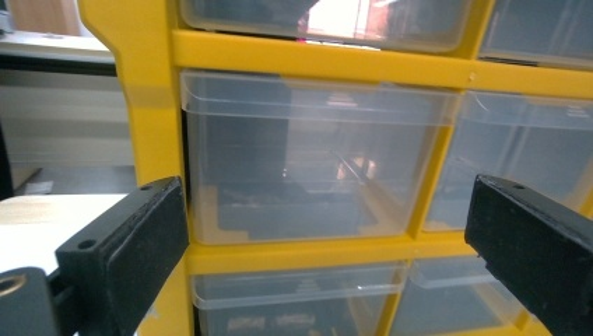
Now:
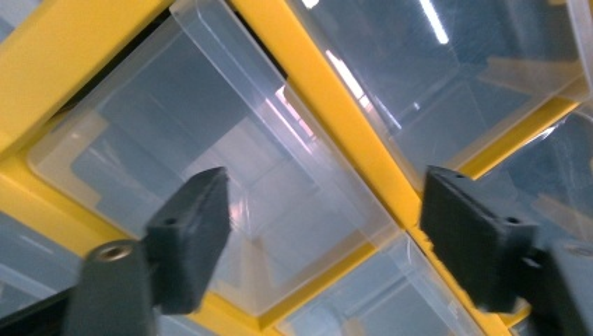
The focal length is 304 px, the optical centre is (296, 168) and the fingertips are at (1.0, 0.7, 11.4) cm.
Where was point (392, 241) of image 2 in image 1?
[459, 108]
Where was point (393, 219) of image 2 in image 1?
[447, 90]
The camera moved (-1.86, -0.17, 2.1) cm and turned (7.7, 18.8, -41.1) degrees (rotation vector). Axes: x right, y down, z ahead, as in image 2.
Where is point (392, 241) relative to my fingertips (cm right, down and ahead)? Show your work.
Match in image 1: (459, 108)
Lens distortion: small
With the camera's turn undone = (459, 108) rotated by (-7.7, -18.8, 41.1) degrees = (340, 227)
Parallax in x = 340 - 392 = -52 px
Pixels from centre = 340 - 296 = 44 px
Depth = (focal length * move right - pixels from centre * move ahead) / parallax = (304 * (-1.86) - 44 * 2.1) / (-52) = (-565.44 - 92.4) / (-52) = -657.84 / (-52) = 12.7 cm
Right of the camera = (x - centre x) * depth / focal length = (392 - 296) * 12.7 / 304 = 4.0 cm
Down from the camera = (y - centre y) * depth / focal length = (241 - 168) * 12.7 / 304 = 3.0 cm
From the fingertips = (right, down, depth) - fingertips = (4.0, 3.0, 12.7) - (1.0, 0.7, 11.4) = (3.0, 2.3, 1.3) cm
Would closing now pinch that exact spot? no
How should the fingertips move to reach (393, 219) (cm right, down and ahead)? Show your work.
Match in image 1: (447, 90)
Lens distortion: small
With the camera's turn undone = (447, 90) rotated by (-7.7, -18.8, 41.1) degrees = (342, 208)
Parallax in x = 342 - 393 = -51 px
Pixels from centre = 342 - 296 = 46 px
Depth = (focal length * move right - pixels from centre * move ahead) / parallax = (304 * (-1.86) - 46 * 2.1) / (-51) = (-565.44 - 96.6) / (-51) = -662.04 / (-51) = 13.0 cm
Right of the camera = (x - centre x) * depth / focal length = (393 - 296) * 13.0 / 304 = 4.1 cm
Down from the camera = (y - centre y) * depth / focal length = (219 - 168) * 13.0 / 304 = 2.2 cm
From the fingertips = (right, down, depth) - fingertips = (4.1, 2.2, 13.0) - (1.0, 0.7, 11.4) = (3.1, 1.5, 1.6) cm
Would closing now pinch that exact spot? no
